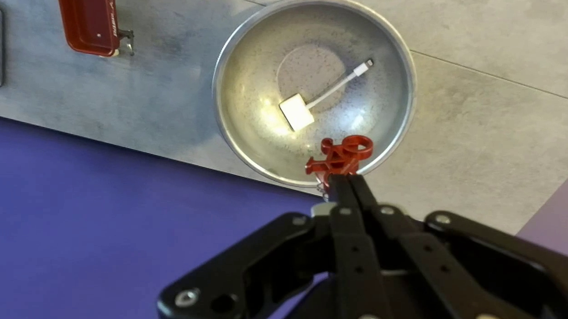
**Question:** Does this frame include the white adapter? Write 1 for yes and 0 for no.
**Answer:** 1

